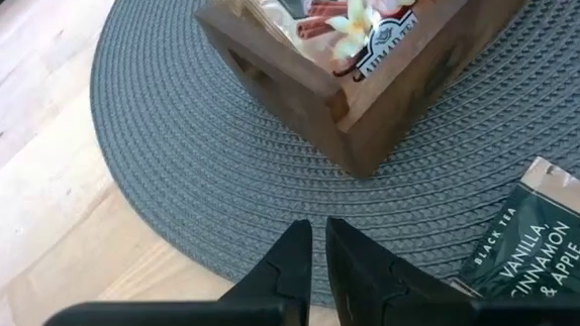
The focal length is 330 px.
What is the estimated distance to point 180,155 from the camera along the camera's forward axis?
0.184 meters

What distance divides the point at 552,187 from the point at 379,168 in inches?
2.39

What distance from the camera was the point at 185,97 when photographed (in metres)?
0.199

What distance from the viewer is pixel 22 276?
0.197 m

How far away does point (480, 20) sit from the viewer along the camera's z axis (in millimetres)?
126

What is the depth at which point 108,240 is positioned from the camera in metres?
0.182

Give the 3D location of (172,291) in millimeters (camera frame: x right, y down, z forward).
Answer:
(-58, 63, 157)

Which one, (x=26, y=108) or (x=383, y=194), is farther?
(x=26, y=108)

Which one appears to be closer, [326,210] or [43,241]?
[326,210]

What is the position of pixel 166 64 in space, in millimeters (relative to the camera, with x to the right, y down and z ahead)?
(-82, -66, 216)

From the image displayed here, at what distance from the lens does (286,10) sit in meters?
0.122

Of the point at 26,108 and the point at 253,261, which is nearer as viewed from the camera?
the point at 253,261

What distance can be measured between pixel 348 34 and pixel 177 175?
0.116 m

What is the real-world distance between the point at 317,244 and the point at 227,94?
3.96 inches

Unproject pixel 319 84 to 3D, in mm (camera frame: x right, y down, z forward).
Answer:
(9, -23, 98)

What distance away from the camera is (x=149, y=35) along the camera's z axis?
0.234 m

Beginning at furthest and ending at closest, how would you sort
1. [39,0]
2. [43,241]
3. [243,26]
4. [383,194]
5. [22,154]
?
[39,0] → [22,154] → [43,241] → [383,194] → [243,26]

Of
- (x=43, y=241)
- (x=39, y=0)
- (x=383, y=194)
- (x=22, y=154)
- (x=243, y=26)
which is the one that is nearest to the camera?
(x=243, y=26)

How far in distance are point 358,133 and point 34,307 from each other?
0.685 feet

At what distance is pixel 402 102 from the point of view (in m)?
0.122

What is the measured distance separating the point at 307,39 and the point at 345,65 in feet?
0.056

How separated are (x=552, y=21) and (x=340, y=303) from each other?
14.7cm

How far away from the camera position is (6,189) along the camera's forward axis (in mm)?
233
